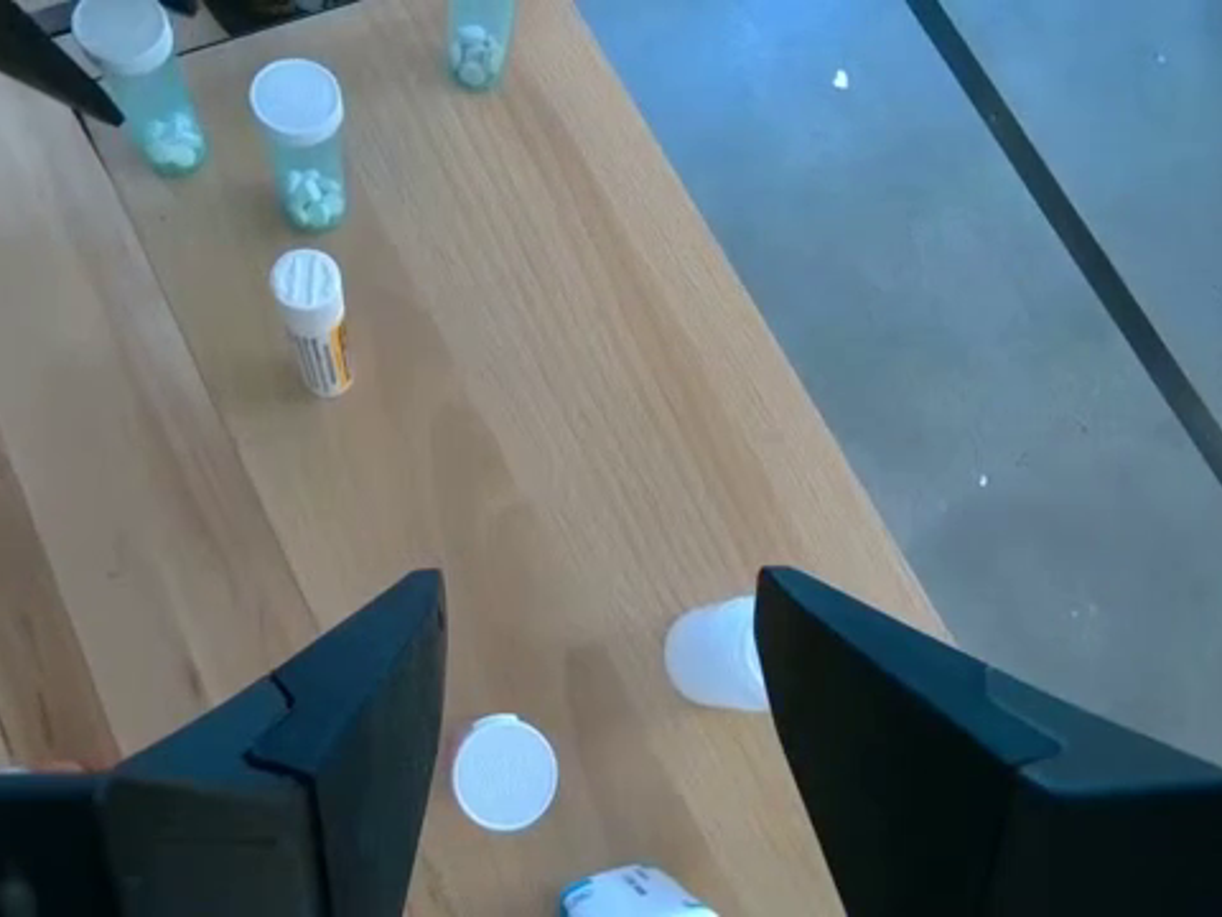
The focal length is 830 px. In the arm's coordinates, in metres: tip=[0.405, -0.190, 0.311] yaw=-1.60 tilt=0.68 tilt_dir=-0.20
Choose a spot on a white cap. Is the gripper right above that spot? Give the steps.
White cap: pixel (507, 770)
Going straight down, the gripper lands at: (498, 674)
Error right in the image ≈ -0.002 m
Error up in the image ≈ -0.027 m
Image right, in the arm's axes = (cos(yaw), sin(yaw)) = (cos(-1.60), sin(-1.60)) = (-0.029, -1.000)
Image up, in the arm's axes = (-sin(yaw), cos(yaw)) = (1.000, -0.029)
Move = error right × image right + error up × image up = -0.002 × (-0.029, -1.000) + (-0.027) × (1.000, -0.029) = (-0.027, 0.003) m
Target = tip + move = (0.405, -0.190) + (-0.027, 0.003) = (0.378, -0.187) m
Length of the move = √((-0.027)² + 0.003²) = 0.027 m
Lined up (within 0.02 m)? 0.027 ≥ 0.02, so no
